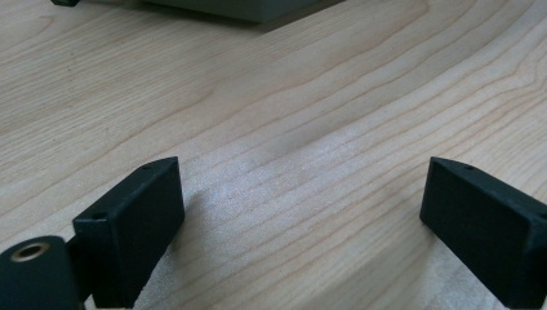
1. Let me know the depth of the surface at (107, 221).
About 6.0 centimeters from the camera.
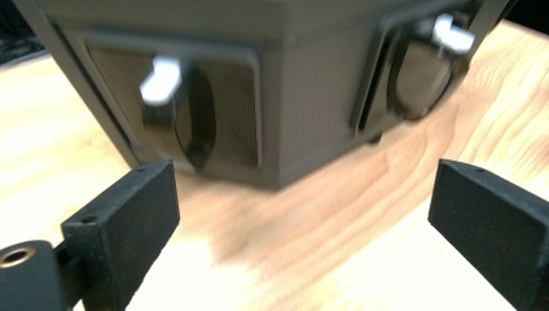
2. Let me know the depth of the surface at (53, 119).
About 23.6 centimeters from the camera.
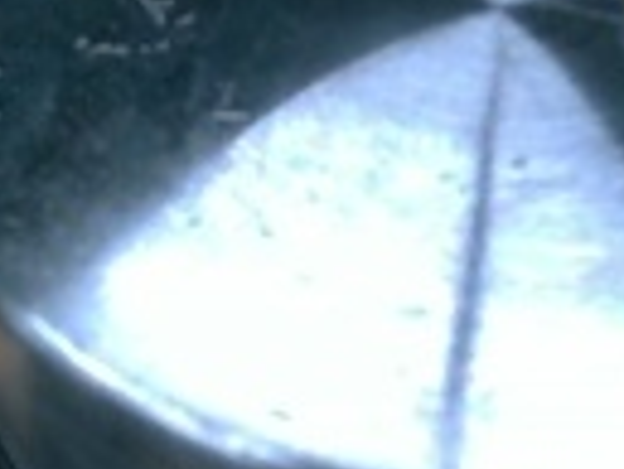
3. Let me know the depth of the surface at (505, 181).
About 5.3 centimeters from the camera.
